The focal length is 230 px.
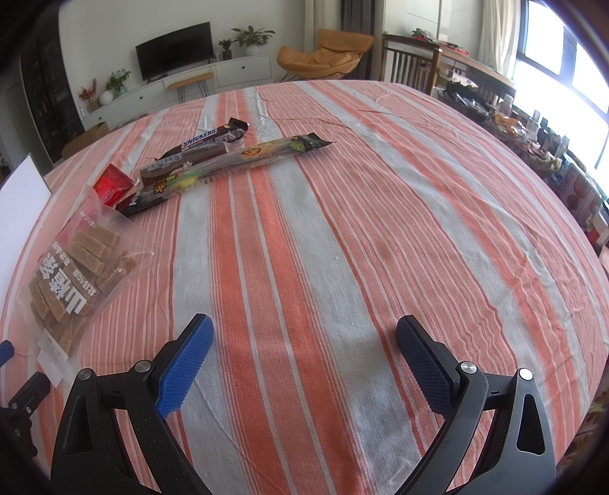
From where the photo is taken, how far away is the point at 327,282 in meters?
0.131

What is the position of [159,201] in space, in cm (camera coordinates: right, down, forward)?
(-12.2, -4.4, 17.3)

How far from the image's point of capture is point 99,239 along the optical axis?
123 mm

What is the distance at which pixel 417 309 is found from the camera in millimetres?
118

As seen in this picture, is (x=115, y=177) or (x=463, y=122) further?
(x=463, y=122)

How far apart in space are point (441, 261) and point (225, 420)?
0.517ft

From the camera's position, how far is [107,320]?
0.113 meters

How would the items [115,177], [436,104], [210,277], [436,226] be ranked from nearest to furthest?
[210,277]
[436,226]
[115,177]
[436,104]

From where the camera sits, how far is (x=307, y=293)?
0.417ft

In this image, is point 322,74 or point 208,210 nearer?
point 208,210

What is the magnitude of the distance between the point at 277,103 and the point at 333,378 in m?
0.375

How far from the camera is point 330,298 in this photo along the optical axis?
125 mm

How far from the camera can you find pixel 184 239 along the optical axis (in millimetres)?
153

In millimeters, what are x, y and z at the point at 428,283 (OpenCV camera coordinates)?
(77, 19, 128)

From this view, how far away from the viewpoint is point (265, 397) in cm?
9.4

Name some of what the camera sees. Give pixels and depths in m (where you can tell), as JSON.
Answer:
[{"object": "white board", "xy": [21, 198]}, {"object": "red packet", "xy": [112, 185], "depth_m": 0.179}, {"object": "cluttered sideboard", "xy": [533, 137]}, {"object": "long yellow-green stick pack", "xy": [244, 160], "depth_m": 0.191}]

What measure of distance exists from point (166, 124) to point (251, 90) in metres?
0.195

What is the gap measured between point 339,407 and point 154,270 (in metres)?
0.139
